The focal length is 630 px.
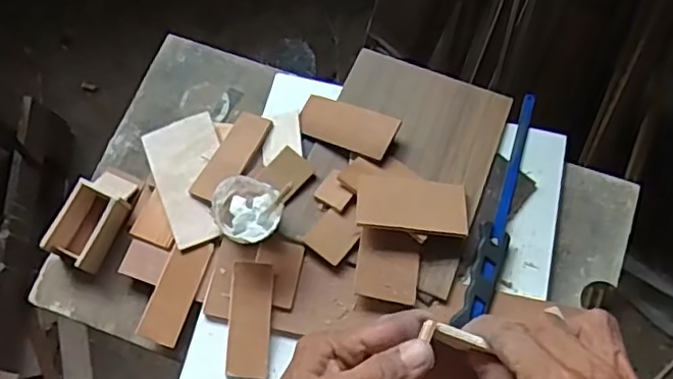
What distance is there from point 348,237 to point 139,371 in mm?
719

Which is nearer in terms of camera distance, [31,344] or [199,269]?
[199,269]

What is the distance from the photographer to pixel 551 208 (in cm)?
66.0

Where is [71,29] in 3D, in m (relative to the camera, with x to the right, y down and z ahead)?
(-0.591, -0.359, 1.396)

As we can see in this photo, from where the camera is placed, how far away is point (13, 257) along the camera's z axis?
3.580 feet

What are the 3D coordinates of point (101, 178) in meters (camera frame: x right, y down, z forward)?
(-0.255, -0.012, 0.677)

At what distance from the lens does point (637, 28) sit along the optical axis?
35.26 inches

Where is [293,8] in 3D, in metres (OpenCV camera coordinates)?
(-0.096, -0.402, 1.387)

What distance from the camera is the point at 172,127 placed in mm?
691

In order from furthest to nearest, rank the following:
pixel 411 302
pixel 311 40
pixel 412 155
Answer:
pixel 311 40 → pixel 412 155 → pixel 411 302

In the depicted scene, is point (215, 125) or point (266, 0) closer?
point (215, 125)

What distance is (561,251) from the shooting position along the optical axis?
657 mm

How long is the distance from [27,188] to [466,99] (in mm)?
839

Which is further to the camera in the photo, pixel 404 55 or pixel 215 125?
pixel 404 55

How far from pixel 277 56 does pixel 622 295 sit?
0.838 m

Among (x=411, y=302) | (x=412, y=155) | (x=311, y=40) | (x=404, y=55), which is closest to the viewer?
(x=411, y=302)

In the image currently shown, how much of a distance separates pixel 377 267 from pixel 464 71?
2.490 feet

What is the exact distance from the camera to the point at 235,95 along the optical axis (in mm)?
726

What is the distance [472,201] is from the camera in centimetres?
65.1

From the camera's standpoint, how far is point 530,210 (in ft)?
2.160

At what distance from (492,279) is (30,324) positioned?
913 millimetres

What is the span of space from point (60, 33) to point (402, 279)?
1118 mm

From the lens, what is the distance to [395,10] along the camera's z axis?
91.7cm
